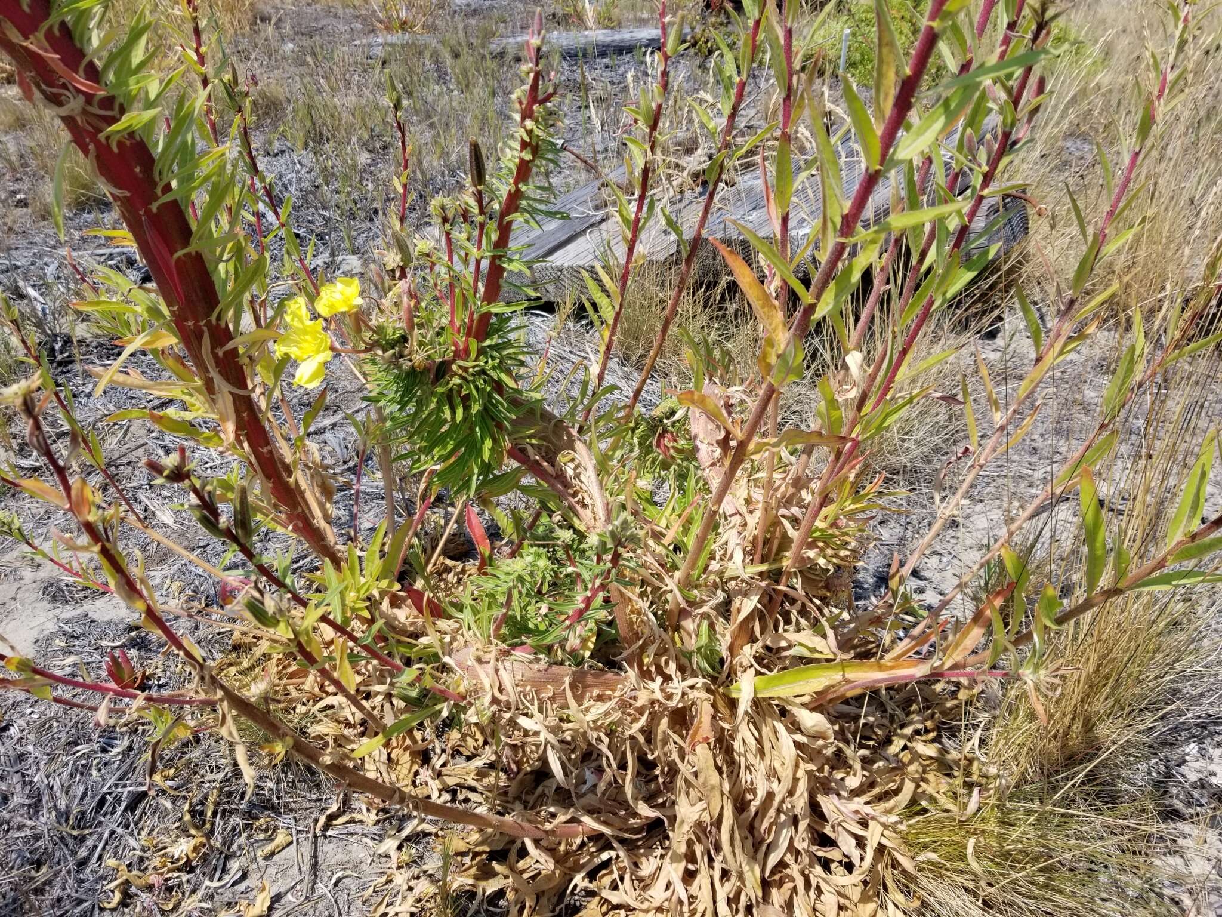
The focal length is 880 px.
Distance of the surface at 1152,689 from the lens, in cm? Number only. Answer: 62.7
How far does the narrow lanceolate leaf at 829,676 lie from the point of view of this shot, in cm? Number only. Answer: 49.2
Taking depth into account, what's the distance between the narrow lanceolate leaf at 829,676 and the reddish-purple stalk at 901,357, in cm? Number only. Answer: 18.1
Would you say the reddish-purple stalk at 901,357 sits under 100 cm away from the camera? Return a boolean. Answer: True
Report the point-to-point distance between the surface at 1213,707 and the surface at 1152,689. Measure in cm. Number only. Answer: 6.8
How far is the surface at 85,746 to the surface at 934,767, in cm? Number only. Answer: 59.5
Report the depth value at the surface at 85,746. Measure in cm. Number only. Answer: 62.0
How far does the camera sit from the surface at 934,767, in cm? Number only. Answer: 61.6
